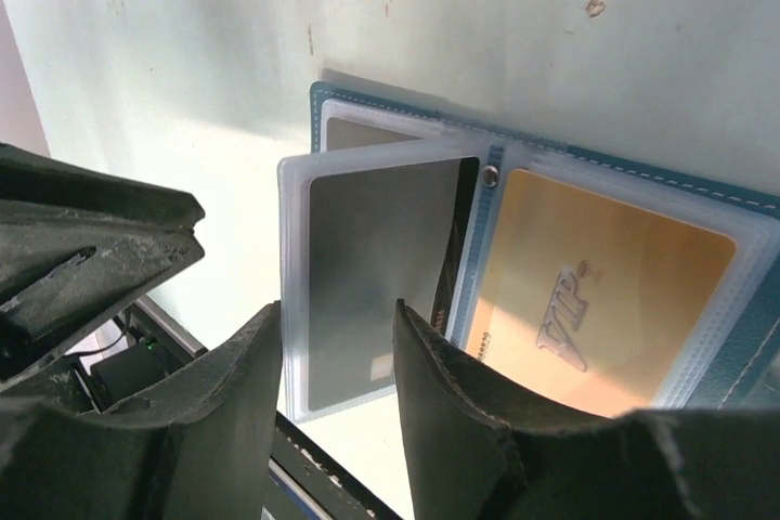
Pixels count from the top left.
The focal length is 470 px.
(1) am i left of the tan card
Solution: Yep.
